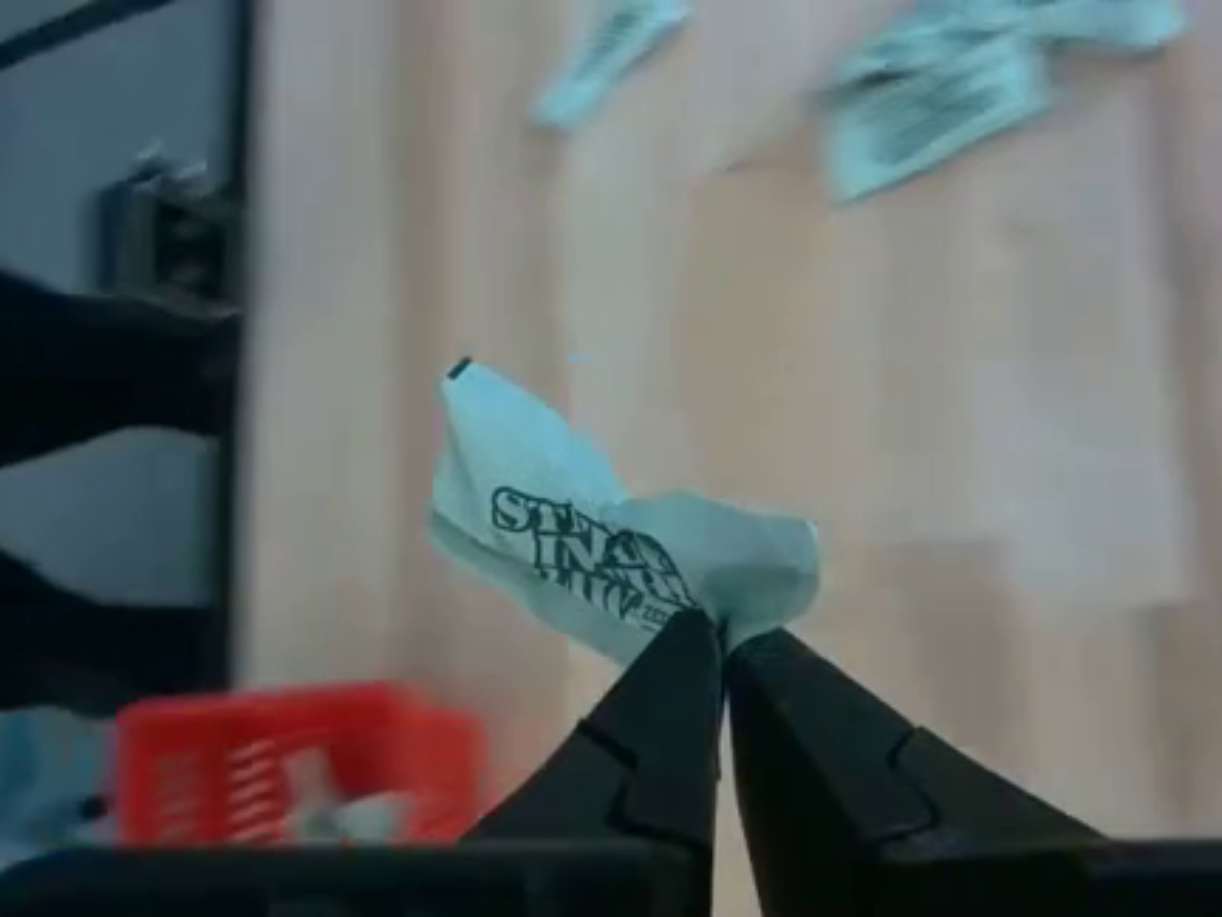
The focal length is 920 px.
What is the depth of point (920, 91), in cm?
26.7
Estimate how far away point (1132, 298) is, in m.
0.24
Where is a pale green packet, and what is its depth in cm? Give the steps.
Location: (915, 117)
Edges: (917, 72), (950, 156)
Span in pixels = sqrt((950 - 917)^2 + (156 - 72)^2) = 90 px
Real span ≈ 2.7 cm
Distance = focal length * real span / span in pixels = 920 * 2.7 / 90 = 27.6 cm
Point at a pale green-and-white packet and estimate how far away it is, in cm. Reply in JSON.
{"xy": [612, 561], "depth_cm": 11.5}
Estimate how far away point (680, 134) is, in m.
0.30
